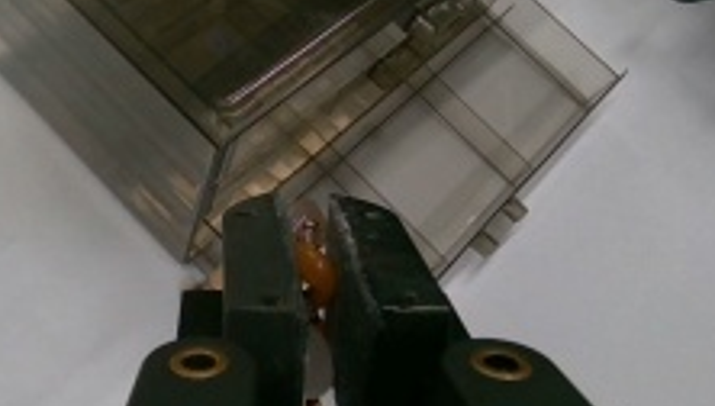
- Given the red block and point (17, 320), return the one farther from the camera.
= not in view
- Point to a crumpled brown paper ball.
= not found
